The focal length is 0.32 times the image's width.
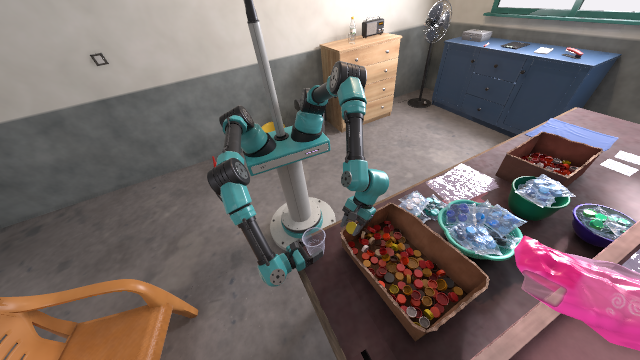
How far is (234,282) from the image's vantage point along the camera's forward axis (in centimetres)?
157.4

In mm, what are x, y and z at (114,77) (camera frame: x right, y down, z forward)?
(-1786, -891, 1965)

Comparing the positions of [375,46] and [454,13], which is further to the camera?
[454,13]

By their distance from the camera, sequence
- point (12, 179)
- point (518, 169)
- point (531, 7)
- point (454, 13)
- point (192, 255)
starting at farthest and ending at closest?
1. point (454, 13)
2. point (531, 7)
3. point (12, 179)
4. point (192, 255)
5. point (518, 169)

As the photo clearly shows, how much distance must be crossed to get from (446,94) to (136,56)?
3.399 metres

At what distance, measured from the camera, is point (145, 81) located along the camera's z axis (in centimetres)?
207.4

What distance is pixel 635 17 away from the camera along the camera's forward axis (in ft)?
5.672

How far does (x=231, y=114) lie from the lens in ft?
3.596

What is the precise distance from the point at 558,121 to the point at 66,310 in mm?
3526

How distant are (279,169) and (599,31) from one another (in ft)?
9.649

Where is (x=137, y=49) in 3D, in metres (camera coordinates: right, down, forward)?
(-1.558, -1.114, 1.930)

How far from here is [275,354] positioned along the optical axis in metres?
1.246

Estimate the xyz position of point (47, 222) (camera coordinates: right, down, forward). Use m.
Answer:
(-2.669, 0.416, 2.214)

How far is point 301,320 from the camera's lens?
1.357 meters

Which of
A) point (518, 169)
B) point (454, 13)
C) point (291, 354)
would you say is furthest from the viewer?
point (454, 13)

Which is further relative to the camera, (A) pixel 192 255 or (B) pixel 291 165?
(A) pixel 192 255

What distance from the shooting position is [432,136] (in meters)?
2.652

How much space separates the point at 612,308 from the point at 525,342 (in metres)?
0.175

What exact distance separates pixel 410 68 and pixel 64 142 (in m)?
4.110

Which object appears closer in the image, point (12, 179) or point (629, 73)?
point (629, 73)

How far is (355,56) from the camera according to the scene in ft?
7.799

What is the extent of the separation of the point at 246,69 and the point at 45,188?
2.271m

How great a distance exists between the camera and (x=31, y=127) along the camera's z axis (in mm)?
1910
